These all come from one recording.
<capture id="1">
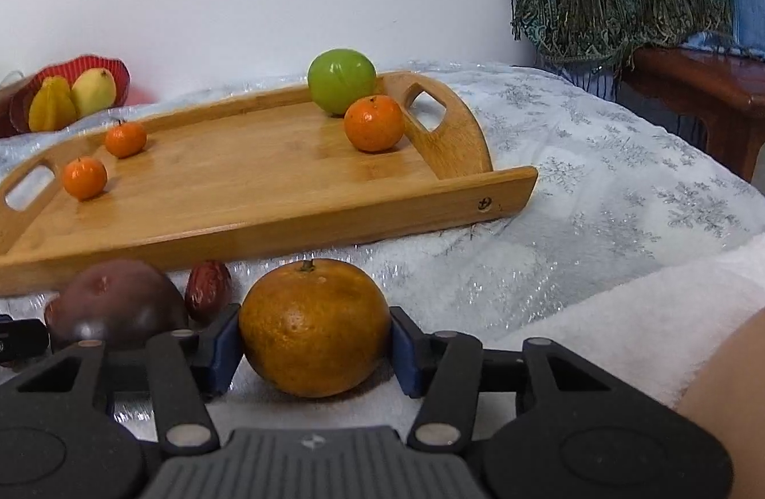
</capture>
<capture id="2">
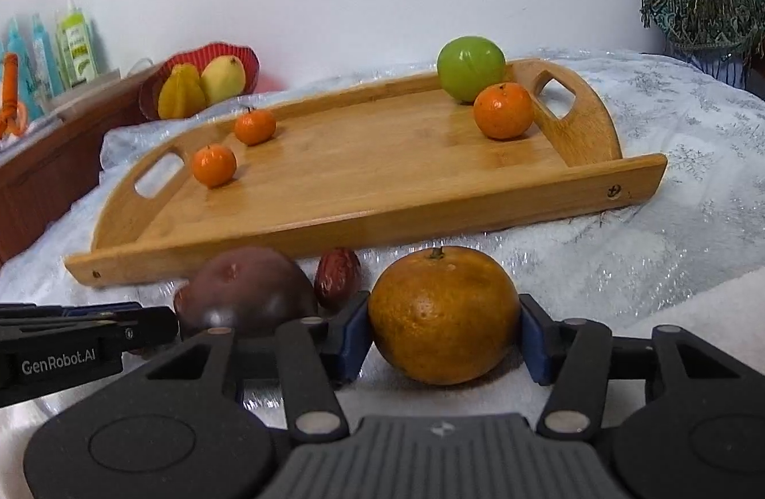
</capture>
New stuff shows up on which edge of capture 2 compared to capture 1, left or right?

left

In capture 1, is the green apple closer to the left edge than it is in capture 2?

yes

